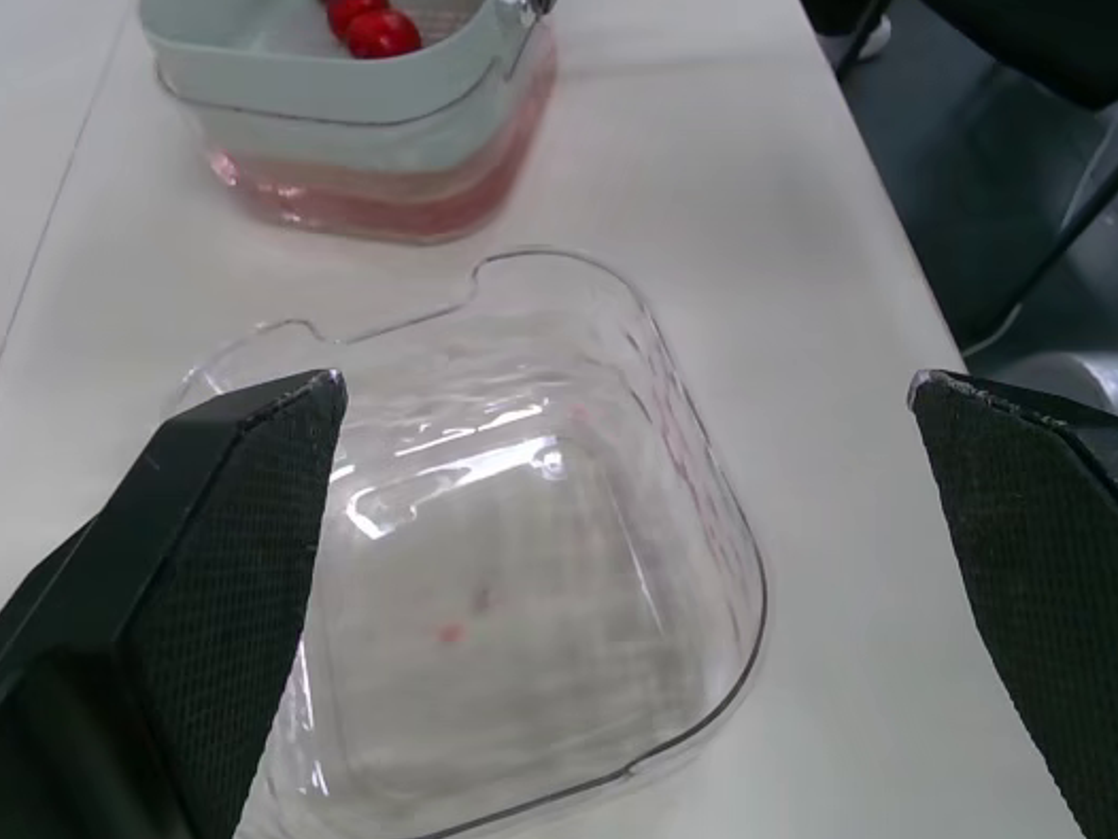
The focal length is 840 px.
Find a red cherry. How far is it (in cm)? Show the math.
Pixel: (383, 32)
Edge pixels: (345, 40), (414, 28)
Apparent size = √((414 - 345)² + (40 - 28)²) = 70 px
Actual size ≈ 3.2 cm
Depth = focal length × actual size / apparent size = 840 × 3.2 / 70 = 38.4 cm
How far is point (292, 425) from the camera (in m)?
0.08
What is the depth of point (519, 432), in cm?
30.7
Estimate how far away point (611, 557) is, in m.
0.28
